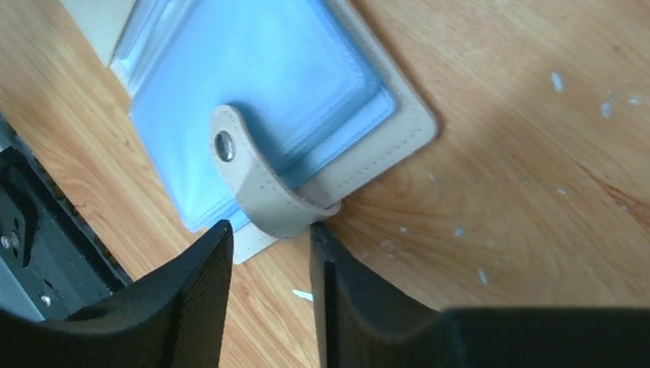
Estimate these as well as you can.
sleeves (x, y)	(254,64)
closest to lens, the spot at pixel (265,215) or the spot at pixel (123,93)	spot at pixel (265,215)
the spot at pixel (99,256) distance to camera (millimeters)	269
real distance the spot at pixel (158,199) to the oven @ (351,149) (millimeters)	not in the image
